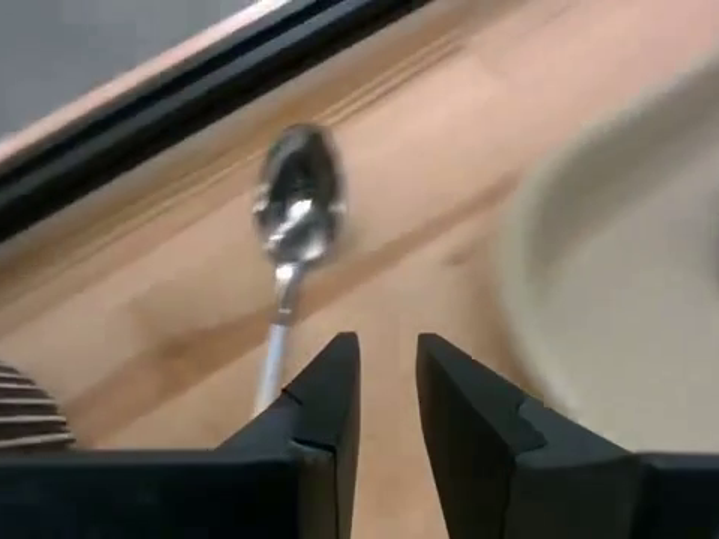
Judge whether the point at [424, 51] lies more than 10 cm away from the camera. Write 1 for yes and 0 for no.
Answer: 1
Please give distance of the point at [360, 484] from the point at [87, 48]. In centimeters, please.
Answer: I'd say 21.4 cm.
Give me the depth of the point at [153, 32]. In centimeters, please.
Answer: Estimated at 21.1 cm.
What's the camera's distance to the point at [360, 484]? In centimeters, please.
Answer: It's about 17.2 cm away.
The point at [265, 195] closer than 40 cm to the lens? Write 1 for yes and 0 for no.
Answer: 1
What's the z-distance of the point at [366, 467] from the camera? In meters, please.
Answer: Approximately 0.173 m.
